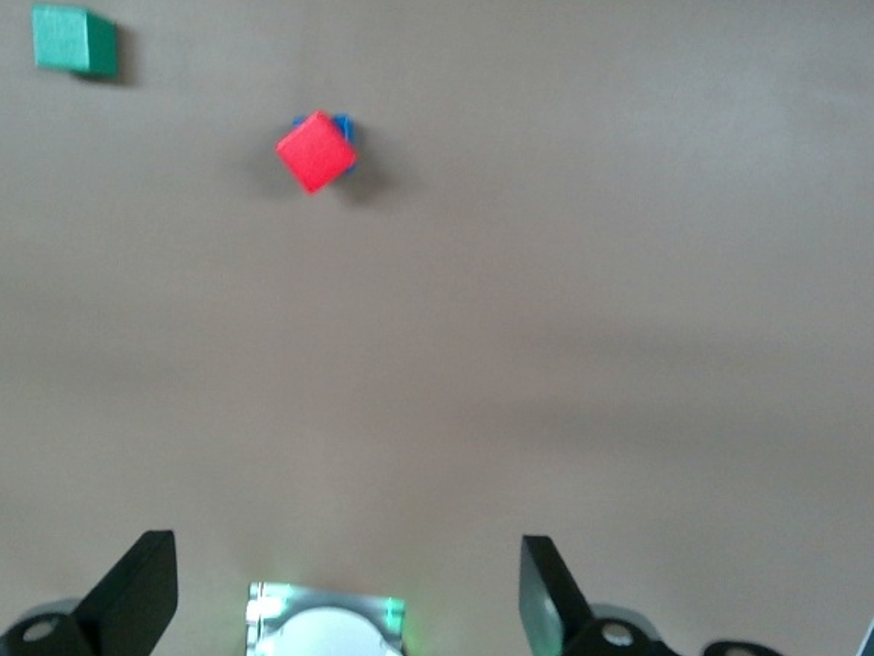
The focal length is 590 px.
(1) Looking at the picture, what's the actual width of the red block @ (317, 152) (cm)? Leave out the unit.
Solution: 5.1
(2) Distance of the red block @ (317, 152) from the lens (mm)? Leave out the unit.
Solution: 482
